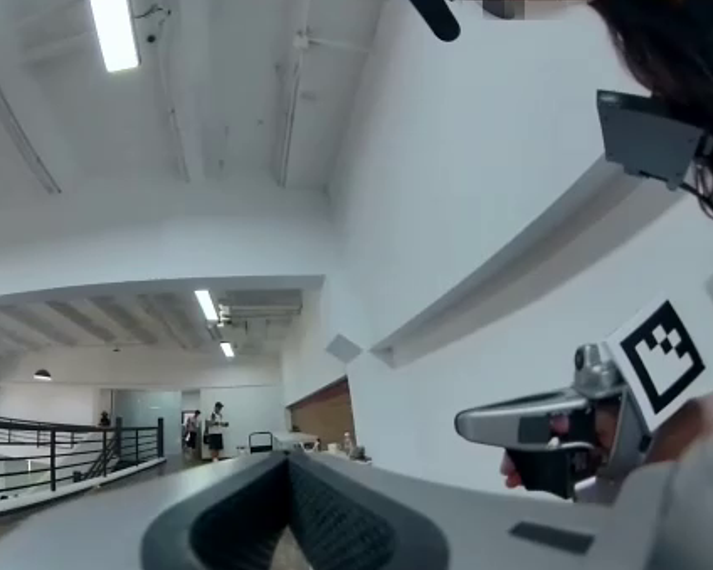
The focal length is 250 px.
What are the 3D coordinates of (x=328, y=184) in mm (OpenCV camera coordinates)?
(-241, -989, 2451)

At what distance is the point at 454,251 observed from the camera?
1023 millimetres

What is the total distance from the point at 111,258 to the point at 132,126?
46.51 inches

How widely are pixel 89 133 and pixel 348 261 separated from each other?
8.468ft

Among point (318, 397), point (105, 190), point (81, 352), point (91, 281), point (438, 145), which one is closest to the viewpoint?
point (438, 145)

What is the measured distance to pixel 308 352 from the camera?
3.558m

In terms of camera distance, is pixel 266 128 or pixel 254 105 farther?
pixel 266 128

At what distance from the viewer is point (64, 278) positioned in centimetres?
120.3

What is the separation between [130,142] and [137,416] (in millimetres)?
6645

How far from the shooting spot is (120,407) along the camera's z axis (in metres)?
4.288

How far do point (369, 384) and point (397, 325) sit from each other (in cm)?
55.2

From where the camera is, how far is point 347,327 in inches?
68.64

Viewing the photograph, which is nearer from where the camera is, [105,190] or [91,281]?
[91,281]

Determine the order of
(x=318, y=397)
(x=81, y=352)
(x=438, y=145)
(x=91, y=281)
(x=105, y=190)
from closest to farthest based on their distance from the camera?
(x=438, y=145)
(x=91, y=281)
(x=105, y=190)
(x=318, y=397)
(x=81, y=352)

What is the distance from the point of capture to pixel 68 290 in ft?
3.972

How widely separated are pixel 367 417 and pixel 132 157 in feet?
10.024

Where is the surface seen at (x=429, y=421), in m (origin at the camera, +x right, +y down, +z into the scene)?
(0.437, 0.734, 1.305)

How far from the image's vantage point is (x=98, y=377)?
13.635 feet

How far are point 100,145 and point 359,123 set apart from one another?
226.8cm

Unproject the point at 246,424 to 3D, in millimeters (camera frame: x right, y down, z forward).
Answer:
(-2689, 3548, 5371)

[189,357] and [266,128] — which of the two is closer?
[266,128]

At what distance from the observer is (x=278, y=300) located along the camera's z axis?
4448mm

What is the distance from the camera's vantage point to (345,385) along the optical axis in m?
2.517
